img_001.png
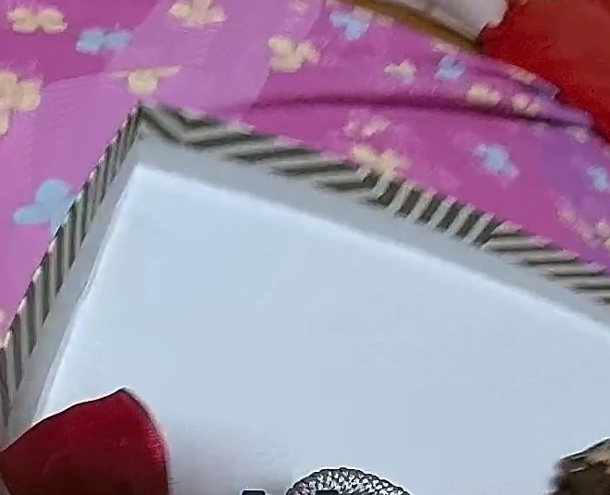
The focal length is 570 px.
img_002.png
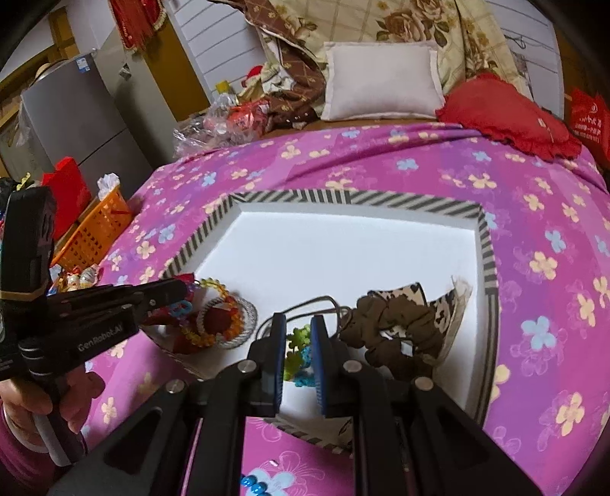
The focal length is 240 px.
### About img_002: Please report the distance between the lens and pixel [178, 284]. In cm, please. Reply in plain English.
I'd say 18.0cm.

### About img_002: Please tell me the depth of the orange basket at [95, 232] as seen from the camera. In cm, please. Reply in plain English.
Depth: 46.2cm.

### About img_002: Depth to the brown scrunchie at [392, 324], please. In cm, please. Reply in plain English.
Depth: 14.9cm.

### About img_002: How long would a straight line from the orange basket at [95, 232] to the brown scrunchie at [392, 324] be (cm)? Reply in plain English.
They're about 70.1cm apart.

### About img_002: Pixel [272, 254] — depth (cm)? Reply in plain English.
Its depth is about 26.4cm.

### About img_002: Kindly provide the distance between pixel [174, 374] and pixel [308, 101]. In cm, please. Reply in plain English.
Roughly 80.7cm in a straight line.

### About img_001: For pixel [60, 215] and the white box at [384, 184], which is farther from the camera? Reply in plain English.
The more distant is the white box at [384, 184].

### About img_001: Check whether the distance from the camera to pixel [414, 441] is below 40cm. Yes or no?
yes

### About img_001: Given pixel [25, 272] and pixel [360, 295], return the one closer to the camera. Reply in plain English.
Pixel [25, 272], by the look of it.

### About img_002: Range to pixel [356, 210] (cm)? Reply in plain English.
Roughly 25.2cm.

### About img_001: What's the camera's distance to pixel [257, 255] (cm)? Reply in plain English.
That's 24.8cm.

